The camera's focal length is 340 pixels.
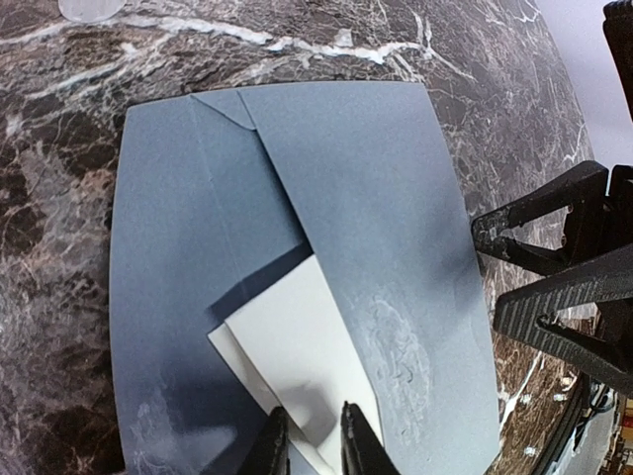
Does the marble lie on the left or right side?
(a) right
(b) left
(a)
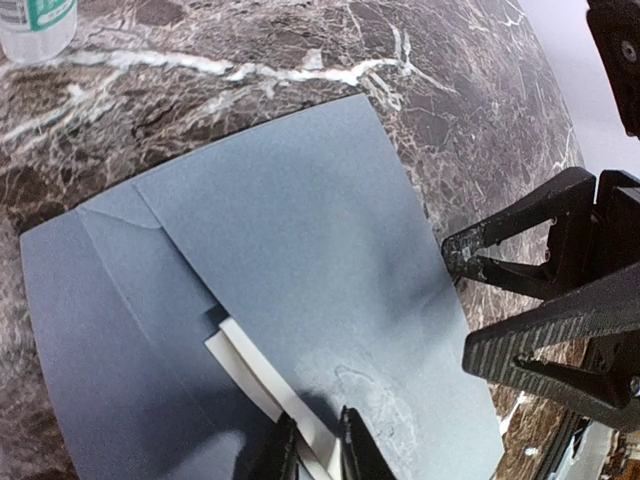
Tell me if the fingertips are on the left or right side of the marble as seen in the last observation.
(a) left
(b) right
(b)
